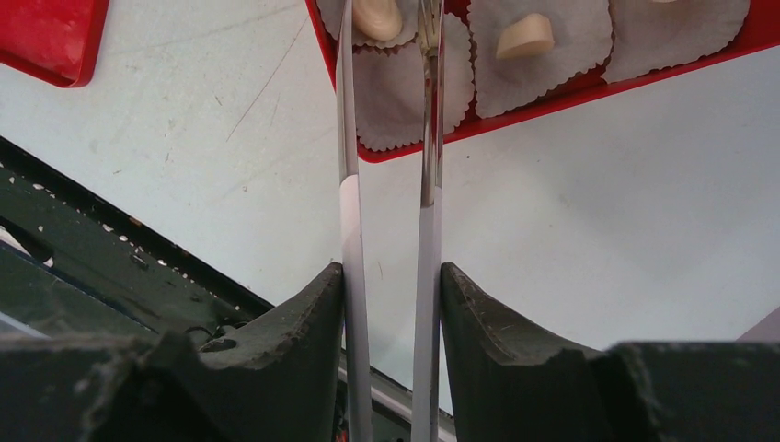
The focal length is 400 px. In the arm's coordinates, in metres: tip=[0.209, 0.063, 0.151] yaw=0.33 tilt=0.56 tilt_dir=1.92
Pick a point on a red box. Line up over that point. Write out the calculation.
Red box: at (756, 39)
Going straight down, the gripper lands at: (395, 181)
Offset right in the picture ≈ 0.207 m
Offset up in the picture ≈ 0.090 m
Picture right, in the arm's axes = (cos(yaw), sin(yaw)) = (cos(0.33), sin(0.33)) = (0.946, 0.324)
Picture up, in the arm's axes = (-sin(yaw), cos(yaw)) = (-0.324, 0.946)
Move = offset right × picture right + offset up × picture up = 0.207 × (0.946, 0.324) + 0.090 × (-0.324, 0.946) = (0.167, 0.152) m
Target = tip + move = (0.209, 0.063) + (0.167, 0.152) = (0.376, 0.215) m
Distance to move = √(0.167² + 0.152²) = 0.226 m
Already lined up (within 0.02 m)? 0.226 ≥ 0.02, so no
